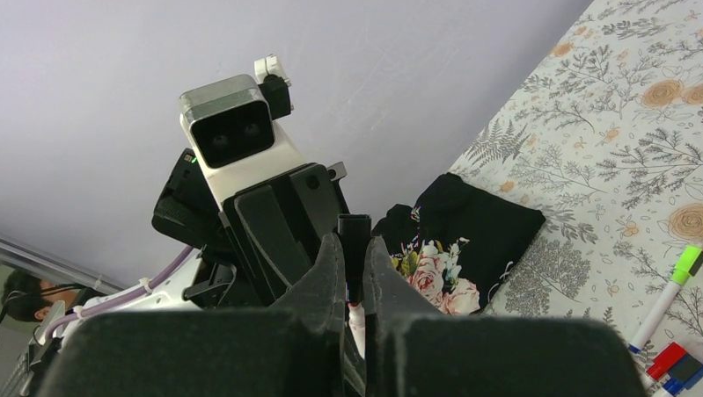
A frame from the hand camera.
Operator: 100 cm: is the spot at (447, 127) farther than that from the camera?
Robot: nope
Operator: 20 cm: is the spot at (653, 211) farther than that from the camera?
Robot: yep
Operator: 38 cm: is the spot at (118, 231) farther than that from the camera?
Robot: yep
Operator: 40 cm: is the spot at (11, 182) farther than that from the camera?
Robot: yep
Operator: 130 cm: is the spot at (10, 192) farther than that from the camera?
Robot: nope
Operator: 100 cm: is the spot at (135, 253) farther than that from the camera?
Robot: nope
